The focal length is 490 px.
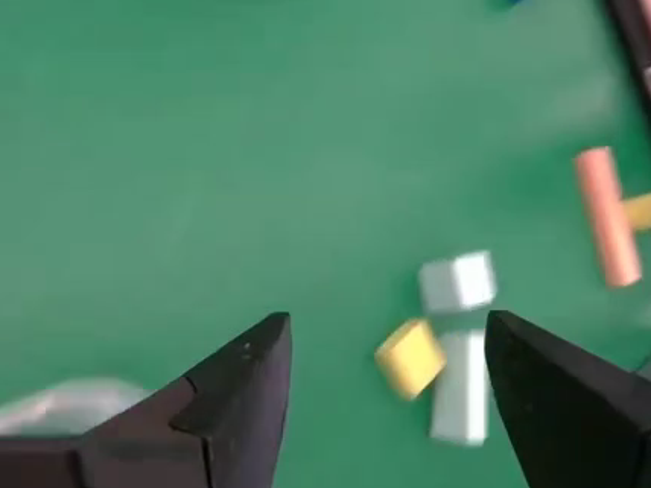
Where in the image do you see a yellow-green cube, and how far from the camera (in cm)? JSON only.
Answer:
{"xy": [409, 354], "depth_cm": 27.6}

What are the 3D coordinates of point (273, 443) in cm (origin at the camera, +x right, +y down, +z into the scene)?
(-1.0, 3.7, 9.0)

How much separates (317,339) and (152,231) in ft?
0.332

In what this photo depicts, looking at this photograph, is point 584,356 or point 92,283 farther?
point 92,283

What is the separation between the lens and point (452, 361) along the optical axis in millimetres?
292

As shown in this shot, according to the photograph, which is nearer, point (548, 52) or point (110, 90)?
point (110, 90)

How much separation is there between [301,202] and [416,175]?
9.2cm

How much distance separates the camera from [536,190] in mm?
397

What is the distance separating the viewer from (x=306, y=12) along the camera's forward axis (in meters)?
0.306

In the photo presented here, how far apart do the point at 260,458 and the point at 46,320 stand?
6.20 inches

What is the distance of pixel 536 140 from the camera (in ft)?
1.344

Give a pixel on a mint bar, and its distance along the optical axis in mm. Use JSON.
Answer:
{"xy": [461, 405], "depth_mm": 280}

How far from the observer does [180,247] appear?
23.6 cm

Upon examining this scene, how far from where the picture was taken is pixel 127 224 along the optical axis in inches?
8.89

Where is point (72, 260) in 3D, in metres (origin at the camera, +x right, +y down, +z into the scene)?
(-0.107, 0.007, 0.211)

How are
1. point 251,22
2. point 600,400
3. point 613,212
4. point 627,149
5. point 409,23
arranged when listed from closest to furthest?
point 600,400
point 251,22
point 409,23
point 613,212
point 627,149

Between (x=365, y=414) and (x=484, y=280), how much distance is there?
0.107 meters

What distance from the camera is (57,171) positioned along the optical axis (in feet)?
0.704

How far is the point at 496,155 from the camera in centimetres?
37.7

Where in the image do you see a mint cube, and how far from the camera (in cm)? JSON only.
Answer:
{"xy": [455, 280], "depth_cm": 28.5}
